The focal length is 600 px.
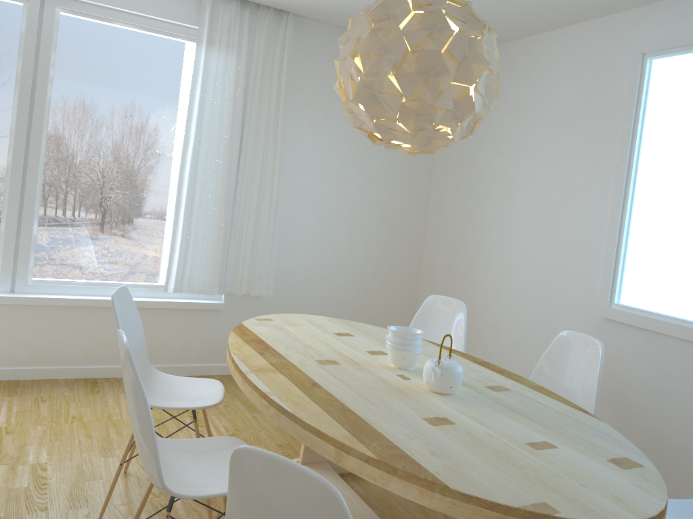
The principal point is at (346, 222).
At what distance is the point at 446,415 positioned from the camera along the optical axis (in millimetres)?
1944

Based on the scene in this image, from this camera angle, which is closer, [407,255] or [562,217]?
[562,217]

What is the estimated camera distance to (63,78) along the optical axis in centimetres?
389

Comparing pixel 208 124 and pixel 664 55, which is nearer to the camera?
pixel 664 55

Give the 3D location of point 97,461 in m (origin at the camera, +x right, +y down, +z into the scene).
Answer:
(-1.19, 1.15, 2.87)

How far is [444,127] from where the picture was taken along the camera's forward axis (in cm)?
216

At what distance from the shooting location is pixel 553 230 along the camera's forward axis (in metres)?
3.88

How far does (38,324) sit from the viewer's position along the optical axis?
3.86 metres

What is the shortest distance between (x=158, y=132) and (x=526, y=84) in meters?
2.61

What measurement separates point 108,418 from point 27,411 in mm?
446

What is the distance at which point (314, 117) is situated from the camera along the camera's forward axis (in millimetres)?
4604

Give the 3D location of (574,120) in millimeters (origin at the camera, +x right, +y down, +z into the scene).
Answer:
(1451, -645, 3816)

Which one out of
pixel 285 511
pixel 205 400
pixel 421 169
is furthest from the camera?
pixel 421 169

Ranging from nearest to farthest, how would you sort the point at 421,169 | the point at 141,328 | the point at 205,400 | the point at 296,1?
1. the point at 205,400
2. the point at 141,328
3. the point at 296,1
4. the point at 421,169

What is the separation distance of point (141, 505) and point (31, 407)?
1801 millimetres

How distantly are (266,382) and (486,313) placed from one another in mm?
2654

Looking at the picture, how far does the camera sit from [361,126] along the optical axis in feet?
7.45

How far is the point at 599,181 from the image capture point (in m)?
3.60

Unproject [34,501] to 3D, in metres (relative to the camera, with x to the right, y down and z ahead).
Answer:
(-1.29, 1.15, 2.47)

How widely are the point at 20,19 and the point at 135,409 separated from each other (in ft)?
10.0

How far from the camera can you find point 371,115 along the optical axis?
2.15 m

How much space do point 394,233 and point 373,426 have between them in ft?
10.8

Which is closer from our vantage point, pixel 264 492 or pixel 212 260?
pixel 264 492
